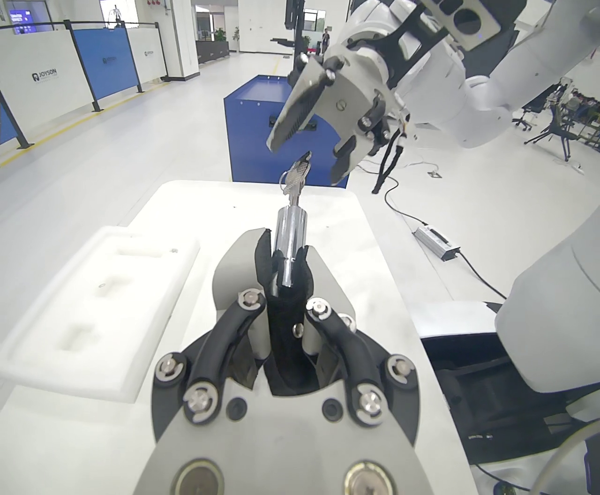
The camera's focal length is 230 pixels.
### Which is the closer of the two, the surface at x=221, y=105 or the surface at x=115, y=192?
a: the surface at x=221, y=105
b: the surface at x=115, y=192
b: the surface at x=115, y=192

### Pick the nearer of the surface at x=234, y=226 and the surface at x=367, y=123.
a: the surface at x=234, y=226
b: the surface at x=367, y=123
b: the surface at x=367, y=123

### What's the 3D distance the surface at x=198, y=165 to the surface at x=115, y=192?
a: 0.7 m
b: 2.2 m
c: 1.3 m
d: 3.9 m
a: 0.7 m

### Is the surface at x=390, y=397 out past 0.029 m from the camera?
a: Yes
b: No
a: Yes

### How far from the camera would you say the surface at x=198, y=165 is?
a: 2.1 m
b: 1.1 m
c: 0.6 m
a: 2.1 m

